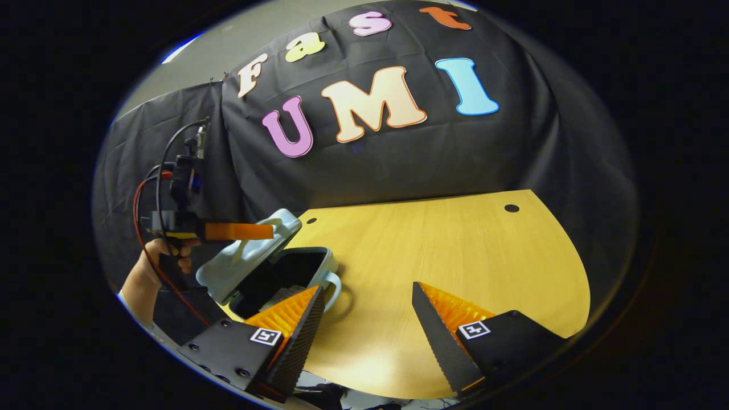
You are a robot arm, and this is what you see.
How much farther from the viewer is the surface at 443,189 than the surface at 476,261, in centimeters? 33.2 centimetres
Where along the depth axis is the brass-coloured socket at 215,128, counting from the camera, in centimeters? brass-coloured socket not visible
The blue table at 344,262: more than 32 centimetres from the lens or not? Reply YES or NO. can't see any blue table
